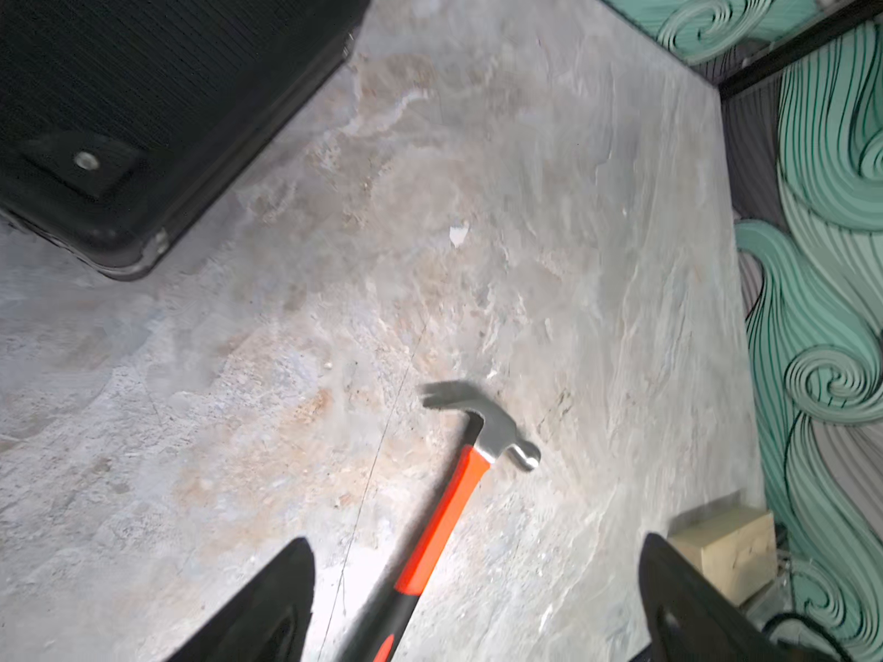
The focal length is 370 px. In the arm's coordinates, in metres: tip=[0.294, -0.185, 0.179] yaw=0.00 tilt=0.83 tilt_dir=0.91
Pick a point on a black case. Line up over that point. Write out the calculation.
Black case: at (120, 104)
Going straight down, the gripper lands at: (324, 461)
Offset right in the image ~ -0.102 m
Offset up in the image ~ 0.153 m
Image right, in the arm's axes = (cos(yaw), sin(yaw)) = (cos(0.00), sin(0.00)) = (1.000, 0.000)
Image up, in the arm's axes = (-sin(yaw), cos(yaw)) = (0.000, 1.000)
Move = offset right * image right + offset up * image up = -0.102 * (1.000, 0.000) + 0.153 * (0.000, 1.000) = (-0.102, 0.153) m
Target = tip + move = (0.294, -0.185) + (-0.102, 0.153) = (0.192, -0.032) m
Distance to move = sqrt((-0.102)**2 + 0.153**2) = 0.184 m
Lined up before moving (within 0.02 m)? 0.184 >= 0.02, so no
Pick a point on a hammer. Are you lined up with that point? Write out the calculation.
Hammer: at (499, 437)
Going straight down, the gripper lands at: (324, 461)
Offset right in the image ~ 0.125 m
Offset up in the image ~ 0.008 m
Image right, in the arm's axes = (cos(yaw), sin(yaw)) = (cos(0.00), sin(0.00)) = (1.000, 0.000)
Image up, in the arm's axes = (-sin(yaw), cos(yaw)) = (0.000, 1.000)
Move = offset right * image right + offset up * image up = 0.125 * (1.000, 0.000) + 0.008 * (0.000, 1.000) = (0.125, 0.008) m
Target = tip + move = (0.294, -0.185) + (0.125, 0.008) = (0.419, -0.177) m
Distance to move = sqrt(0.125**2 + 0.008**2) = 0.125 m
Lined up (within 0.02 m)? 0.125 >= 0.02, so no
